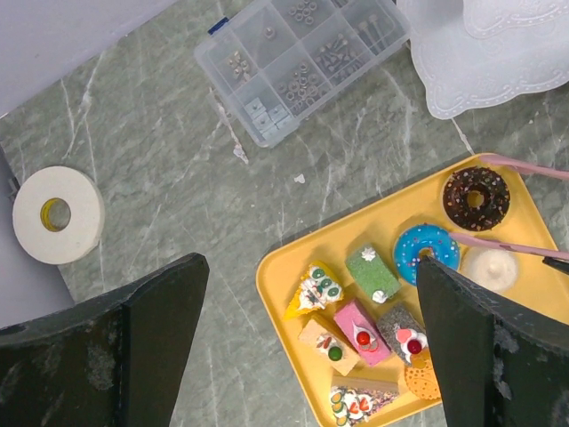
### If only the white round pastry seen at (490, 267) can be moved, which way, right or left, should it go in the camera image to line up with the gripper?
Left

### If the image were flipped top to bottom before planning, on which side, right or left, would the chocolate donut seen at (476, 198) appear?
Right

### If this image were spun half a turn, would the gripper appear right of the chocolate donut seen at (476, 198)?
Yes

